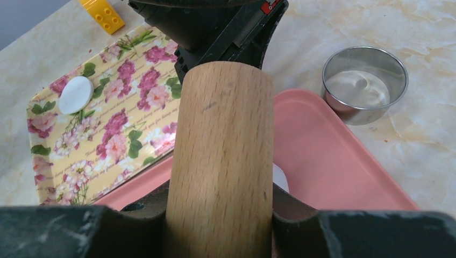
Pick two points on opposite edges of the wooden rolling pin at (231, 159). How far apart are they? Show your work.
Real size ≈ 3.3 cm
Endpoints: (173, 158), (272, 161)
Apparent size = √((272 - 173)² + (161 - 158)²) = 99 px
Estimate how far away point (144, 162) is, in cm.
27.0
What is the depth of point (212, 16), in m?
0.16
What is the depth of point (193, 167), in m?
0.07
